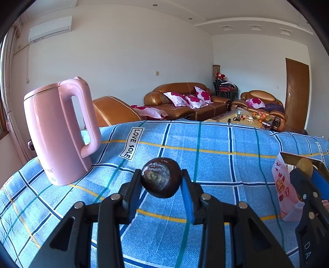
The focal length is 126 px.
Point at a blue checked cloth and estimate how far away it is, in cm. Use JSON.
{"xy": [215, 164], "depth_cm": 24.2}
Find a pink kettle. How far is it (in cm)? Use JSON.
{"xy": [55, 134], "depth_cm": 18.4}
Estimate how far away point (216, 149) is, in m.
0.264
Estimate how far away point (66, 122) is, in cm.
20.1
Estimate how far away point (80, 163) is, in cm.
24.1
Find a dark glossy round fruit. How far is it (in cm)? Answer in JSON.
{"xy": [160, 180], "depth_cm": 10.1}
